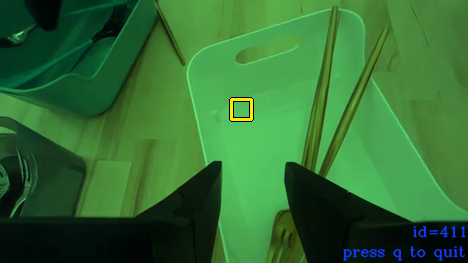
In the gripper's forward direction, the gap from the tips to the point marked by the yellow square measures 147 millimeters.
